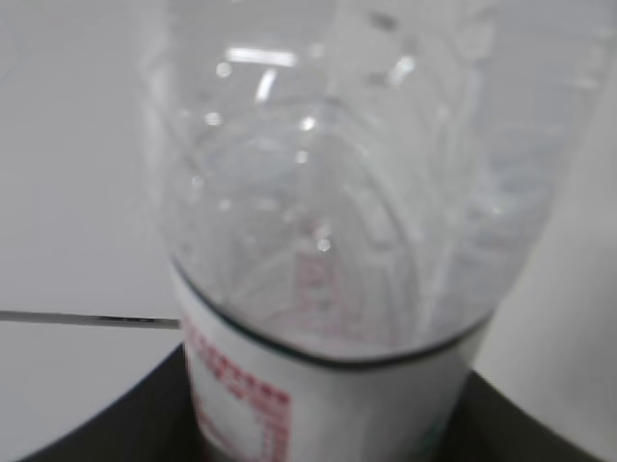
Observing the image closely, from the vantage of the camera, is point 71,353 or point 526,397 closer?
point 526,397

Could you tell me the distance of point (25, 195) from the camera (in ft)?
1.190

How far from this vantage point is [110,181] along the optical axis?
37.4cm

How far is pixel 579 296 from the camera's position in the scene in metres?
0.239

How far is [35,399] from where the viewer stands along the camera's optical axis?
1.199ft

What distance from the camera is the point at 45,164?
14.31 inches

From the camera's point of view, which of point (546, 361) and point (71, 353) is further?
point (71, 353)

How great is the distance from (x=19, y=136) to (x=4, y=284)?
4.46 inches

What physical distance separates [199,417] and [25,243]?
0.342 m

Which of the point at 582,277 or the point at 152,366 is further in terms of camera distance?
the point at 152,366

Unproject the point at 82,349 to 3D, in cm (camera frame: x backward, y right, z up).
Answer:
(-37.5, -17.7, -10.6)

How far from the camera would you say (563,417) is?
23.9cm

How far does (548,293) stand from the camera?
0.857ft

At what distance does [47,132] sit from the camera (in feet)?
1.178

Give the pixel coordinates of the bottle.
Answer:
(337,213)

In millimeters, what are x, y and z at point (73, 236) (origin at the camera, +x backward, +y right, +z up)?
(-371, -182, -17)

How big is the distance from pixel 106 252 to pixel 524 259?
30.2 cm

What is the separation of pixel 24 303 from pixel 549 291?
366 millimetres
